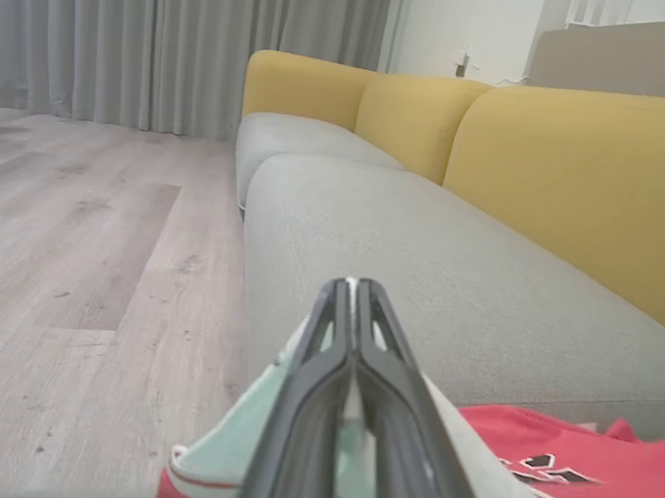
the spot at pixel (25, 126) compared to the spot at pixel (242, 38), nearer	the spot at pixel (25, 126)
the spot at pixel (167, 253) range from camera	1.39 m
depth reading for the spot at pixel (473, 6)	2.05 m
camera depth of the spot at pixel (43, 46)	3.03 m
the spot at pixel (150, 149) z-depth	2.69 m
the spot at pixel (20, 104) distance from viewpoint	3.14 m
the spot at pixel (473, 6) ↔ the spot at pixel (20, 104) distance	3.00 m
